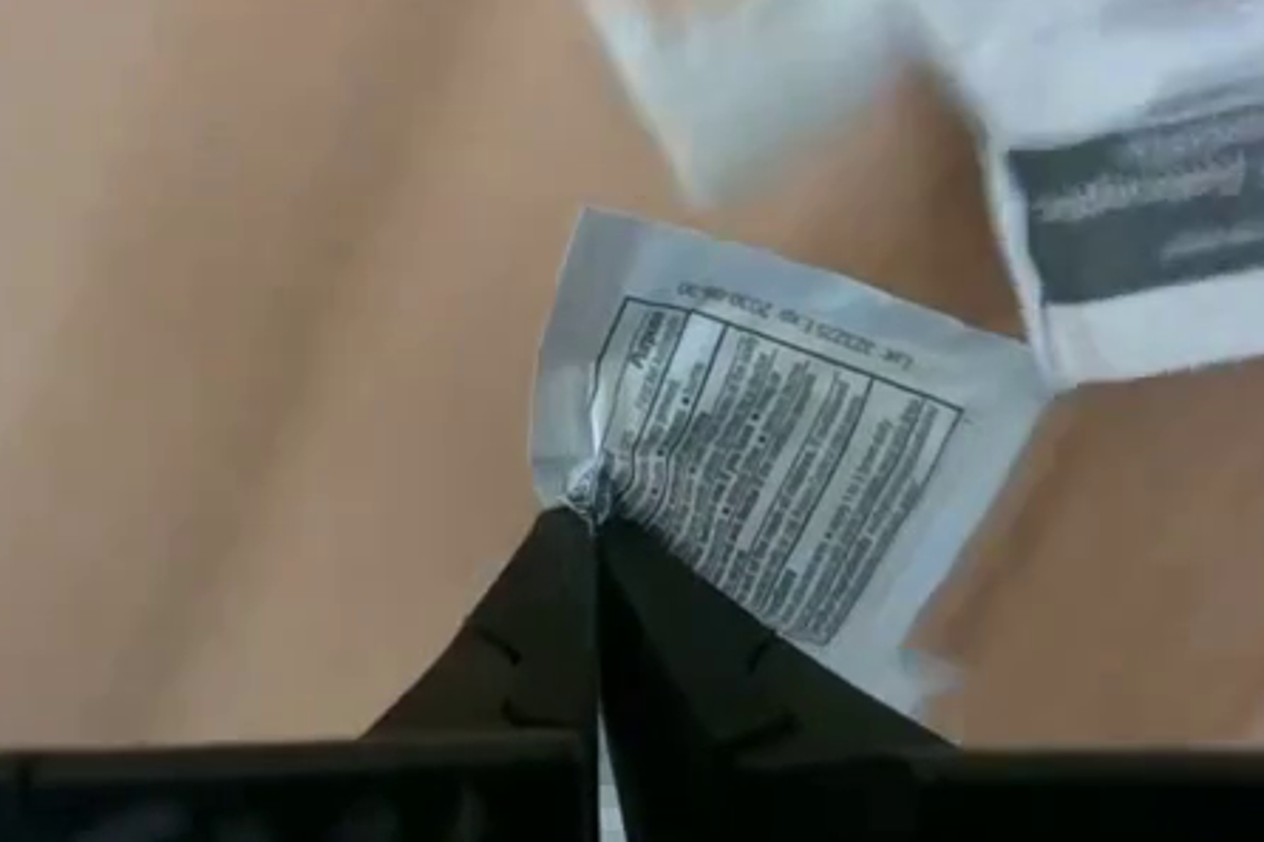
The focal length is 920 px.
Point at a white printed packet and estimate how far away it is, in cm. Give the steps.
Position in the image: (777, 415)
Edge pixels: (543, 358), (971, 531)
Apparent size = sqrt((971 - 543)^2 + (531 - 358)^2) = 462 px
Real size ≈ 5.7 cm
Depth = focal length * real size / apparent size = 920 * 5.7 / 462 = 11.4 cm
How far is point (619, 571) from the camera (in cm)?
9.0
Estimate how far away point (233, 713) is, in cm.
13.4
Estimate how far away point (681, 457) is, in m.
0.106
